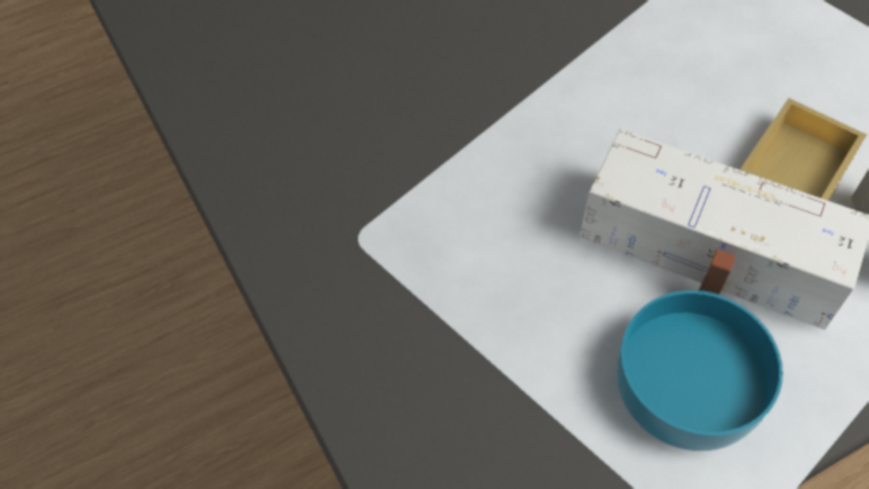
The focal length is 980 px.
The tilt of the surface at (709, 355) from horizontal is 0 deg.
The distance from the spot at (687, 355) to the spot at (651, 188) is 5.0 inches.
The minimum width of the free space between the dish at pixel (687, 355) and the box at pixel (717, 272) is 0.3 inches.
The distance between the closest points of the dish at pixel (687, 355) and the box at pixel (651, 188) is 1.1 inches.
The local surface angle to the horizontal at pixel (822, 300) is 90 deg.
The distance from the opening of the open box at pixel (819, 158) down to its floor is 0.9 inches.
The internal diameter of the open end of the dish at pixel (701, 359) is 4.3 inches.
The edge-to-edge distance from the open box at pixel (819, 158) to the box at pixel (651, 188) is 0.7 inches.
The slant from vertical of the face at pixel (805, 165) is 90 deg.
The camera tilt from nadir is 33 deg.
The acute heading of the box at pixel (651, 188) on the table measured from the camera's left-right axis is 25 deg.
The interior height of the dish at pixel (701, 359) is 1.1 inches.
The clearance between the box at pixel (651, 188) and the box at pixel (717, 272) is 0.2 inches.
